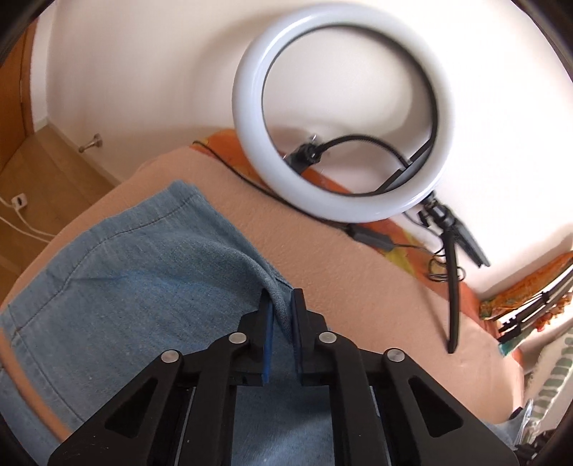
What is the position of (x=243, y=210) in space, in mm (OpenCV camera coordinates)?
(-36, -25, 190)

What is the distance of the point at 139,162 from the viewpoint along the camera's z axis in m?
0.409

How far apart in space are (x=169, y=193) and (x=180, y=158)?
0.225 ft

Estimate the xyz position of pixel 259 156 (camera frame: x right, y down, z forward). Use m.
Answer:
(-0.022, -0.073, 0.187)

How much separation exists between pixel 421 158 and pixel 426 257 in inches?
5.59

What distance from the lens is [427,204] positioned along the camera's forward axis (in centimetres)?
21.4

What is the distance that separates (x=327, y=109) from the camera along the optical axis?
0.225 metres

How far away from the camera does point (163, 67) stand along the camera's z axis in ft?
0.782

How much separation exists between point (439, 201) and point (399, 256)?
0.087 meters

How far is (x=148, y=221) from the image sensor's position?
0.445 ft

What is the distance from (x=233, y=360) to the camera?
6.8 centimetres

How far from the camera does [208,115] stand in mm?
286

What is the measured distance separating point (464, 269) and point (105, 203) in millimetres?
488

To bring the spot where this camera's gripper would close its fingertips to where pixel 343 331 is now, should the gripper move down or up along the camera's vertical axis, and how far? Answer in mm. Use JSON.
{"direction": "down", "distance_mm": 36}

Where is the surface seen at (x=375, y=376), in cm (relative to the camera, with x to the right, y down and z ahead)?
(3.2, 4.9, 6.3)

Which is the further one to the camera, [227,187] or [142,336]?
[227,187]

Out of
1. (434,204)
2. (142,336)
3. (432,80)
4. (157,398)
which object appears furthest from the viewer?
(434,204)

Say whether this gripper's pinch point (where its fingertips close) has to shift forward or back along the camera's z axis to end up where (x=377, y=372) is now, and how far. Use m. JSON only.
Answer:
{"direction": "back", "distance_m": 0.068}

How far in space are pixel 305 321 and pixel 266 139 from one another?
15.5 centimetres

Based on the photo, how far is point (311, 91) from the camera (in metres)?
0.215

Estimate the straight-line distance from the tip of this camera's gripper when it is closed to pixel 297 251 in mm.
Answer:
61

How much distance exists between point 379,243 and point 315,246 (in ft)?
0.276

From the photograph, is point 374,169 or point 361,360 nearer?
point 361,360

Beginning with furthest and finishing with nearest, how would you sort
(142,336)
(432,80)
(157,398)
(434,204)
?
(434,204)
(432,80)
(142,336)
(157,398)

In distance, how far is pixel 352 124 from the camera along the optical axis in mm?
227

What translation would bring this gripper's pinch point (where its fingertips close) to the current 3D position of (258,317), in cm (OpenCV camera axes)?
(-1.1, 0.0, -3.7)

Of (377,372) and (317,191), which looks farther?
(317,191)
